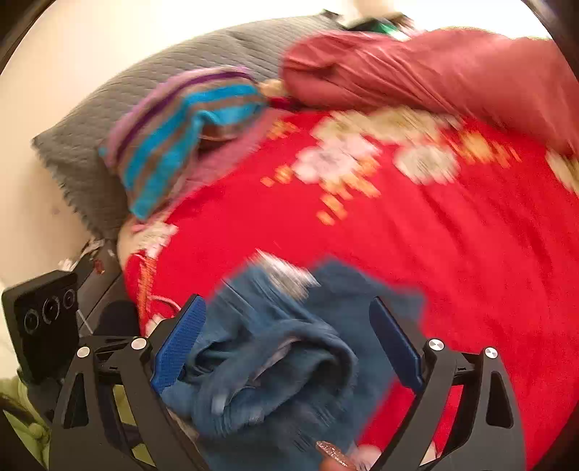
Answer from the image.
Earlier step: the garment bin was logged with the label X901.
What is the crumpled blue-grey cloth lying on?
It is lying on the red floral fabric.
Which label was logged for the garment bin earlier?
The garment bin was logged with the label X901.
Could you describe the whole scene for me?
A black robotic gripper reaches toward a soft surface covered in bright red fabric with a pale floral pattern. Cushions and more fabric lie toward the back, and a rumpled blue-grey cloth is near the gripper. The wall at the upper left is white.
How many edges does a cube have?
A cube has twelve edges.
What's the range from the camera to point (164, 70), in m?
Point (164, 70) sits about 0.643 metres away.
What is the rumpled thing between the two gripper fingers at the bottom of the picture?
It is a crumpled piece of blue-grey fabric that looks like clothing.
